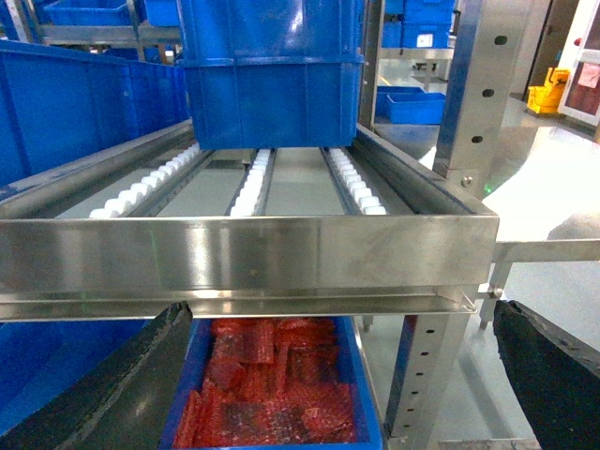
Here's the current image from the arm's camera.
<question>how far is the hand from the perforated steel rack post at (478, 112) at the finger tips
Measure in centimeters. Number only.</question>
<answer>36.9</answer>
